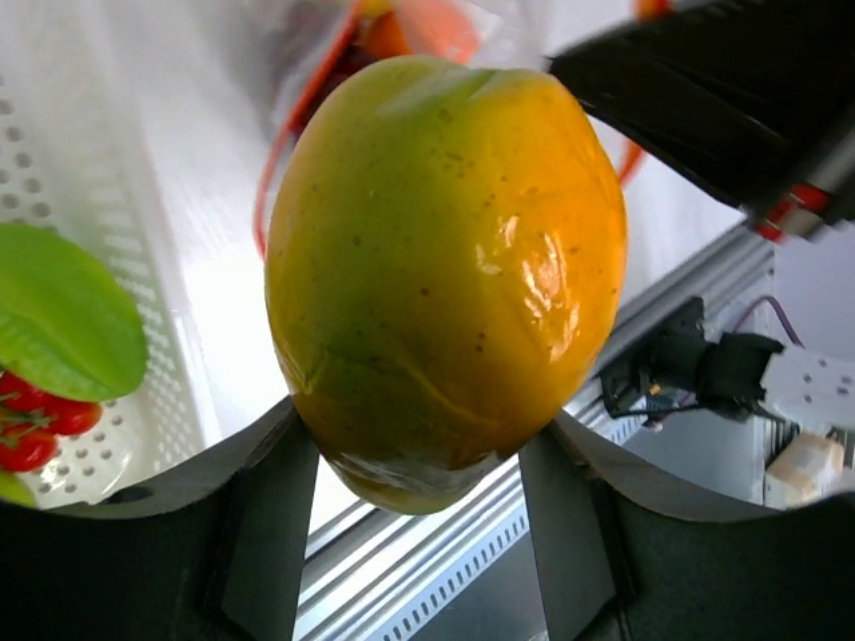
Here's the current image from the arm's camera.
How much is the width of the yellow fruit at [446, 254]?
62 millimeters
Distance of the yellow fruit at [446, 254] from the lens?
75 millimeters
